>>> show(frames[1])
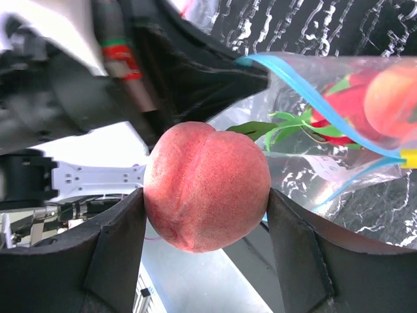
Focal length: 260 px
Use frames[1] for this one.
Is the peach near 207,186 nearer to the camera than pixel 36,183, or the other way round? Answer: The peach near 207,186.
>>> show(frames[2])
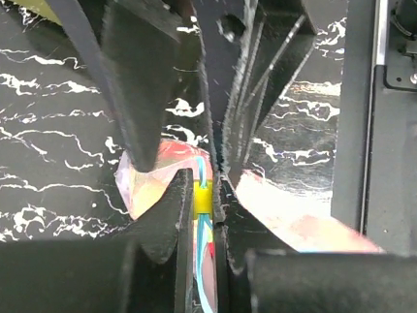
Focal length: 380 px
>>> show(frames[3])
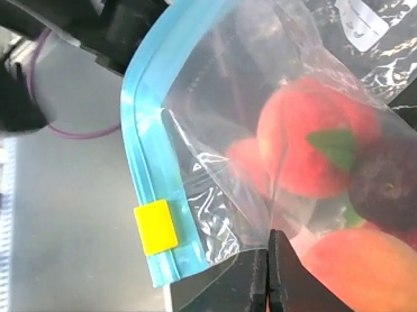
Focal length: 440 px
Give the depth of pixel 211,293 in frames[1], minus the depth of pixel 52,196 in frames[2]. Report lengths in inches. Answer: 4.8 inches.
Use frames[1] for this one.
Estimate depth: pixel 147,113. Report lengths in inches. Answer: 6.1 inches.
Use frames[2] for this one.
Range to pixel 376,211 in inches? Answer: 17.3 inches.
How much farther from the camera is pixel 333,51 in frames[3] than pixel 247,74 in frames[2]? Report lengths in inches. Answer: 11.3 inches.
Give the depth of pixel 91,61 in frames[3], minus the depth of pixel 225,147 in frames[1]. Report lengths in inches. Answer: 23.9 inches.
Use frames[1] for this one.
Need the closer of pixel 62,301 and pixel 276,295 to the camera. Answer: Pixel 62,301.
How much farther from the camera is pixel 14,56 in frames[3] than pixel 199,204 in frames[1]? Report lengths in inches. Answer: 33.2 inches.
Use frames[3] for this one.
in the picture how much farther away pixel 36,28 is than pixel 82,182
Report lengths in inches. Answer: 9.1 inches.
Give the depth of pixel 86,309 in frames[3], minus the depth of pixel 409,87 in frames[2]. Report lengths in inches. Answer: 4.4 inches.
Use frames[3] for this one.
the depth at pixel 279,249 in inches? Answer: 4.5 inches.
